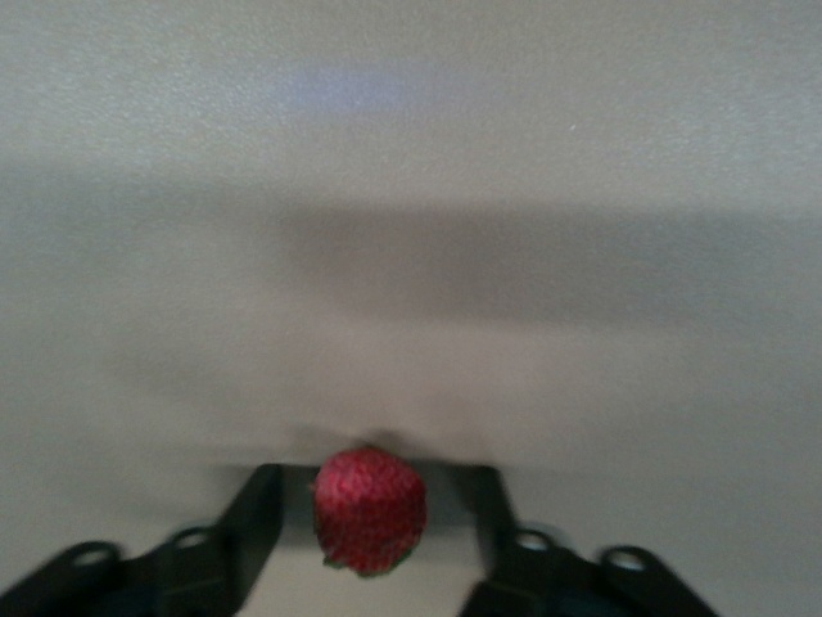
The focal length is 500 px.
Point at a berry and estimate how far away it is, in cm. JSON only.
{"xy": [369, 494], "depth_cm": 12.9}
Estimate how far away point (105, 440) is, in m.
0.142
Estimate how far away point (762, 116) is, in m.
0.117
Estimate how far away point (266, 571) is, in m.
0.156
